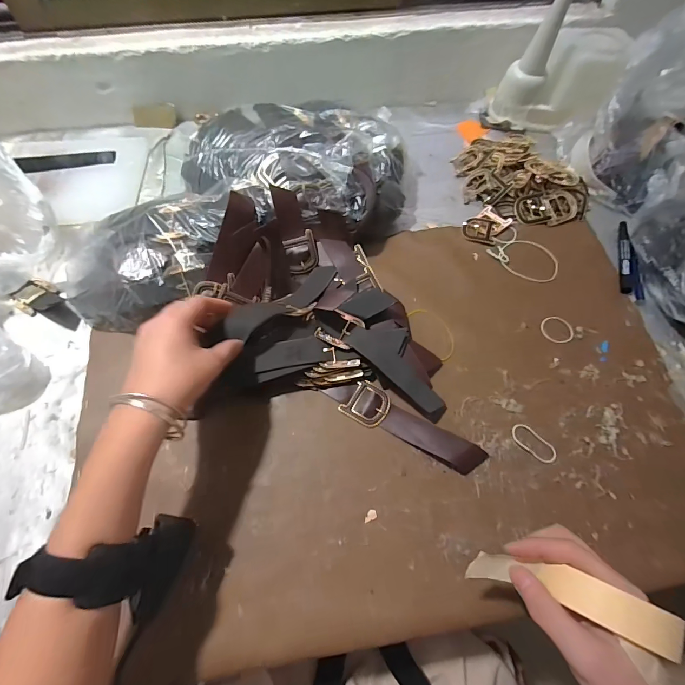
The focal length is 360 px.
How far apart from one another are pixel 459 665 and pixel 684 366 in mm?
459

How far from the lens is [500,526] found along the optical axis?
35.9 cm

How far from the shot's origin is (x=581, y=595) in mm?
246

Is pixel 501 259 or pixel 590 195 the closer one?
pixel 501 259

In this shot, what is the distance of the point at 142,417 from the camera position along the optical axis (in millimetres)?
268

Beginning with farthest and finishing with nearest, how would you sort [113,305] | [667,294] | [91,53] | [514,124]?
[514,124], [91,53], [667,294], [113,305]

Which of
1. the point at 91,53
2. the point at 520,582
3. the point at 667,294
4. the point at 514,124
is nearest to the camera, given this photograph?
the point at 520,582

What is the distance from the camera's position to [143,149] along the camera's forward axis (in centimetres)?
60.1

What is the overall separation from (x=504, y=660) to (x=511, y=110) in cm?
86.5

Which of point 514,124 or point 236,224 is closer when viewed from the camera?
point 236,224

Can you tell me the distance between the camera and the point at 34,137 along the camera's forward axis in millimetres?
617

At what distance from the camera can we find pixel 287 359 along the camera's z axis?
1.329 feet

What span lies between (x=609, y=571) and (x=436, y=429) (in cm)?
18.4

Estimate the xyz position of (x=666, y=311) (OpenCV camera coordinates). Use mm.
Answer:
(428, -41, 473)

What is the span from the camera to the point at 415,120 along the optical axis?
668 mm

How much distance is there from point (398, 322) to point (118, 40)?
62.6cm

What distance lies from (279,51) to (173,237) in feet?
1.309

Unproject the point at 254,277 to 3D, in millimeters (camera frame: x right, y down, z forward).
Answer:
(-111, -82, 448)

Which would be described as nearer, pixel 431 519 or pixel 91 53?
pixel 431 519

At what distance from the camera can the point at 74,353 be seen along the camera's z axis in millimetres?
446

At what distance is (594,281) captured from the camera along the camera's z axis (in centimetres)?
49.6

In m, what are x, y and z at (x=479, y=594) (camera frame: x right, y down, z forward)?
(0.127, 0.234, 0.332)

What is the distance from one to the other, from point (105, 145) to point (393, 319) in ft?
1.810
